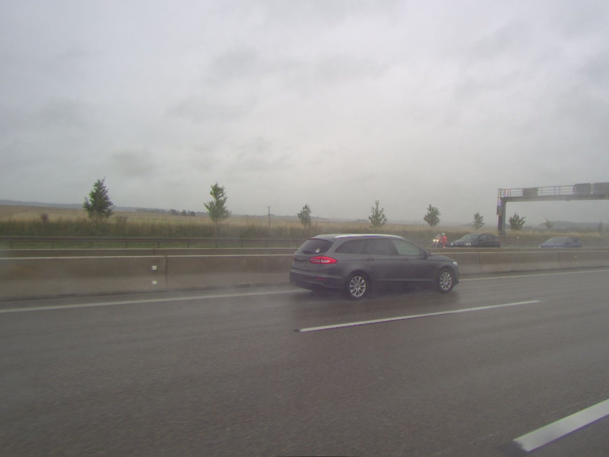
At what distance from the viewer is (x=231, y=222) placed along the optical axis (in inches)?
1289

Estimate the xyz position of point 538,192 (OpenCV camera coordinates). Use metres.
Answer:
(28.26, -4.13, 44.17)

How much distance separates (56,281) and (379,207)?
40557mm

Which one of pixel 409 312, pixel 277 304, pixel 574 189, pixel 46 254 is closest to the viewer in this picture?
pixel 409 312

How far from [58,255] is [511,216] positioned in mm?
64841

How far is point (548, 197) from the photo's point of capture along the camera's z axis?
4356 centimetres

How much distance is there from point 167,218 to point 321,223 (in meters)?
14.4

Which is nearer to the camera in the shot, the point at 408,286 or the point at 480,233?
the point at 408,286

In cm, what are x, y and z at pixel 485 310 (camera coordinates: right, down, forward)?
(351, 151, 708)

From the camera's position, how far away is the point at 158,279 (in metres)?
9.38

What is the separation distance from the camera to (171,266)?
9.56 m

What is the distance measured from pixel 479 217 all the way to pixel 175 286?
54.3 meters

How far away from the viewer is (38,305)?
7269 millimetres

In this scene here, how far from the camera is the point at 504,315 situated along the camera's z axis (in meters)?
6.72

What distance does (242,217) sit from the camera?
33648mm

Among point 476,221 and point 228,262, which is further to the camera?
point 476,221

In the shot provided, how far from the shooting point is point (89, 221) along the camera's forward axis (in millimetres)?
27658

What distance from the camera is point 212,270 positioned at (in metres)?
6.98

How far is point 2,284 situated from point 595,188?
4985cm

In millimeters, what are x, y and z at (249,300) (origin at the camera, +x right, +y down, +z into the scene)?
(-1028, 1299, 7098)

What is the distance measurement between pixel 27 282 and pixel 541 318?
10224 mm

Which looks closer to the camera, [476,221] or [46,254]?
[46,254]

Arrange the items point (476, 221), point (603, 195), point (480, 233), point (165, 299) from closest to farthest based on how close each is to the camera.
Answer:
point (165, 299) < point (603, 195) < point (480, 233) < point (476, 221)
